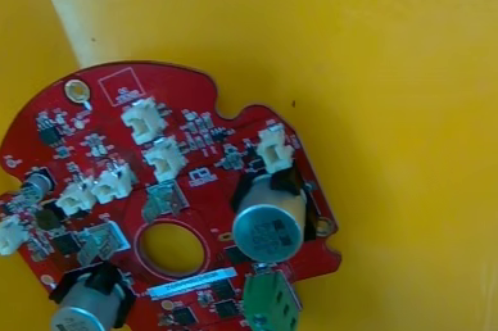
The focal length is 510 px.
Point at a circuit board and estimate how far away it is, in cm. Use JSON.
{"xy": [111, 157], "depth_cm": 12.8}
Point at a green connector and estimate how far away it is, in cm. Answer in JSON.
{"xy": [271, 308], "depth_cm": 12.7}
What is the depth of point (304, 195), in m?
0.122
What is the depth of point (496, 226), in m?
0.127
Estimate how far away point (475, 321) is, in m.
0.135
